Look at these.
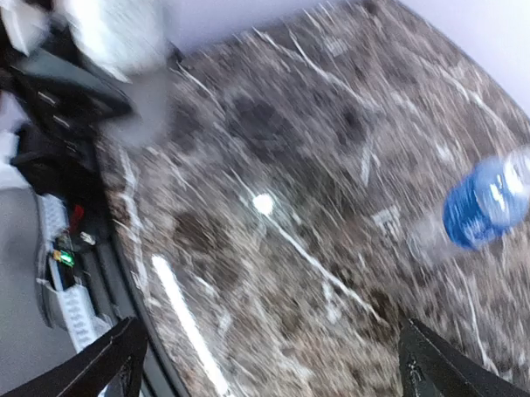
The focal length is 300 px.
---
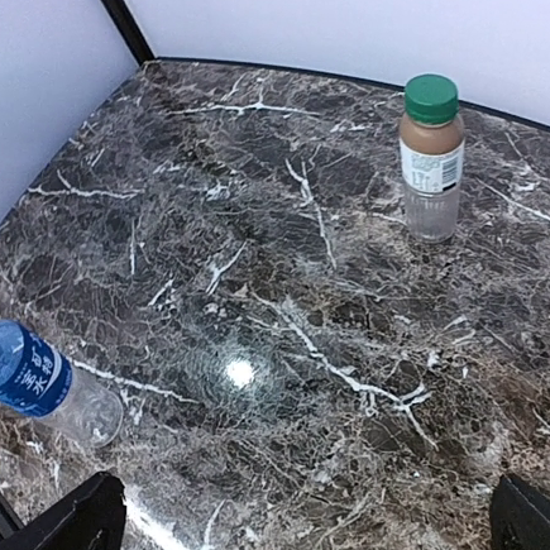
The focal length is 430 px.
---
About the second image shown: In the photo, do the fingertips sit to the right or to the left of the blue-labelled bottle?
right
